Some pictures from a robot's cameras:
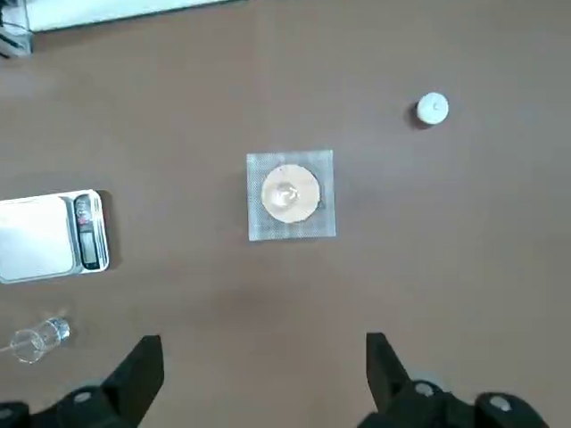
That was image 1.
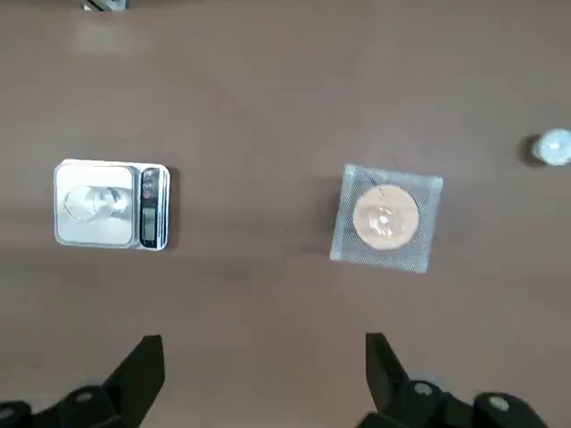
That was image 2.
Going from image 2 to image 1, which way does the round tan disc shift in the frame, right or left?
Left.
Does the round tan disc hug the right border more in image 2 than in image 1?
Yes.
